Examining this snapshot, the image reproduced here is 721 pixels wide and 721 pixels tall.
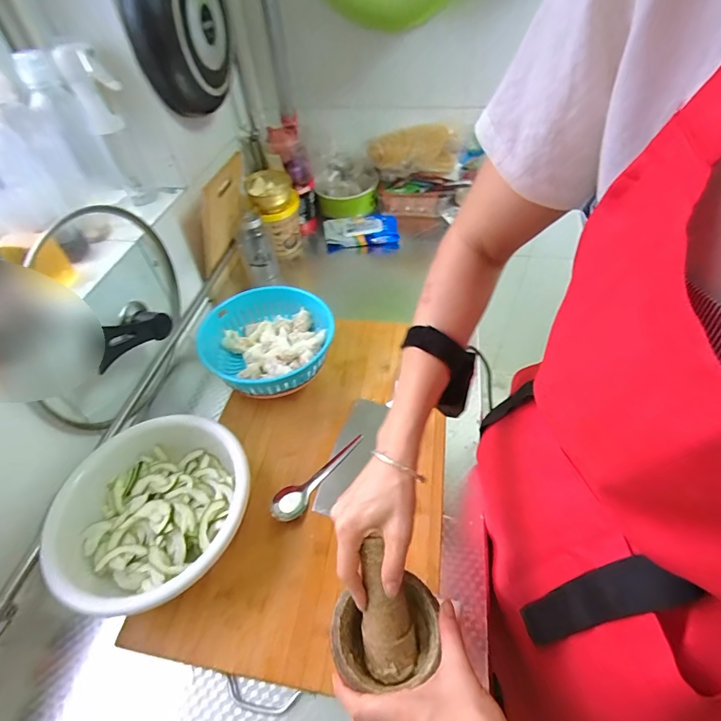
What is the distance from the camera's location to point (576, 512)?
0.311m

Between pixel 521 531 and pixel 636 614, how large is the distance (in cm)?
13.6

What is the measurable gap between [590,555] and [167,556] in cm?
44.9

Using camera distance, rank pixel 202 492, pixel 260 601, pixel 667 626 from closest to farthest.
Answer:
pixel 667 626, pixel 260 601, pixel 202 492

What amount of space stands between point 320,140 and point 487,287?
72.7cm

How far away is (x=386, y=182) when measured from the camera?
102.8 centimetres

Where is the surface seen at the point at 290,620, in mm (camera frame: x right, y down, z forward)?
(-80, 297, 455)

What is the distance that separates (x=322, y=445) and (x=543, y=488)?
33.7cm

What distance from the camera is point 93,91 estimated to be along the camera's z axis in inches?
22.76

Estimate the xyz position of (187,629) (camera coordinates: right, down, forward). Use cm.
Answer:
(-19.7, 30.7, 45.6)

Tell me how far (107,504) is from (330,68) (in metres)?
1.175

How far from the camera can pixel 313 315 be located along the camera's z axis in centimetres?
72.8

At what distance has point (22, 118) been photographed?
515mm

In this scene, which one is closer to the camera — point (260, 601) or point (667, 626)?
point (667, 626)

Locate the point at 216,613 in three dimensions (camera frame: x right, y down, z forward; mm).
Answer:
(-168, 294, 464)

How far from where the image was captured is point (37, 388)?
519 millimetres

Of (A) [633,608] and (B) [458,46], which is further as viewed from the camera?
(B) [458,46]

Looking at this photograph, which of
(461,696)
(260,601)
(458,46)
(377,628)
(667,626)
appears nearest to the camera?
(667,626)

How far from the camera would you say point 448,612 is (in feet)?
1.160

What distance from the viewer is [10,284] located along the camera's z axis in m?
0.490

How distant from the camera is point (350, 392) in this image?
2.200ft

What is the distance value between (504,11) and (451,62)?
14.6 centimetres

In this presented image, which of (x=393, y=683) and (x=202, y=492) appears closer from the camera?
(x=393, y=683)
